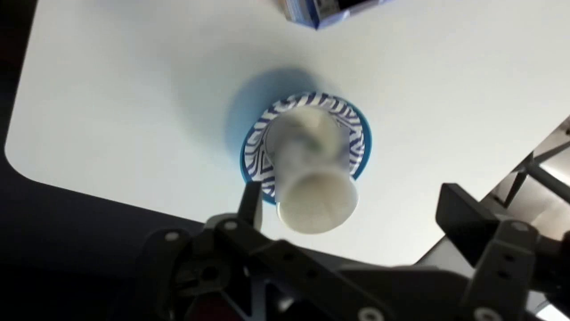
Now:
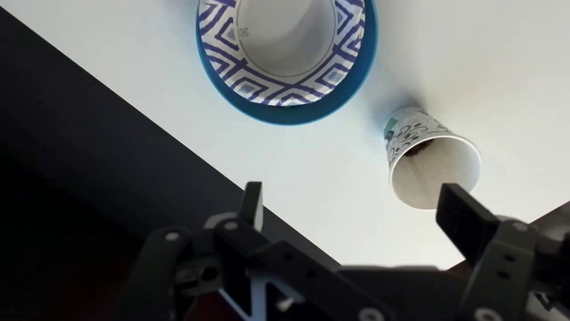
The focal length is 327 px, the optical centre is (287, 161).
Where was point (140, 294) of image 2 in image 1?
on the gripper
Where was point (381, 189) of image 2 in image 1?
[383, 207]
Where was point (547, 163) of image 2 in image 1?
[490, 155]
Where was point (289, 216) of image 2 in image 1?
[320, 247]
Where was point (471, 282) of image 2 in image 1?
on the gripper
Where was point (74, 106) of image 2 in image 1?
[91, 208]
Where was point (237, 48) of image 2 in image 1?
[270, 169]
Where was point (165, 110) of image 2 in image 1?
[209, 212]
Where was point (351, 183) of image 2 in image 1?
[360, 211]
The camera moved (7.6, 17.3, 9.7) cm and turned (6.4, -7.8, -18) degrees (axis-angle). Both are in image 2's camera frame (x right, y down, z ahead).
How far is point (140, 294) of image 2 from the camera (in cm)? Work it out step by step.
In image 1: it moves with the camera, so can't triangulate
Depth by eye ≈ 8.4 cm
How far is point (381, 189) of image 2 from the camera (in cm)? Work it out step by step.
In image 1: (383, 207)
Lens distortion: small
Without the rotation = (383, 207) rotated by (-6.4, 7.8, 18) degrees = (410, 285)
Parallax in y = 285 - 189 = 96 px
Pixels from centre = 285 - 161 = 124 px
Depth = (focal length · move down - pixels from centre · move ahead) / parallax = (327 · 17.3 - 124 · 9.7) / 96 = (5657.1 - 1202.8) / 96 = 4454.3 / 96 = 46.4 cm
